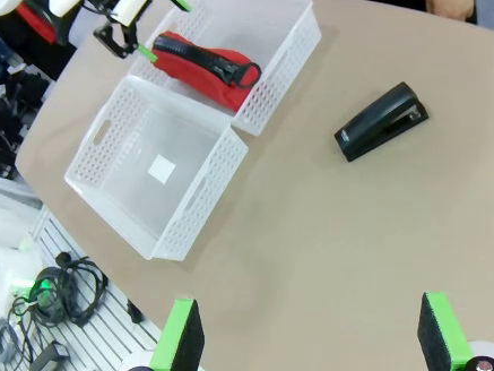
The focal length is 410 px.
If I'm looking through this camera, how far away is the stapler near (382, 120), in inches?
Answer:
18.9 inches
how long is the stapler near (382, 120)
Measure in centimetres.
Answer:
11.2 centimetres
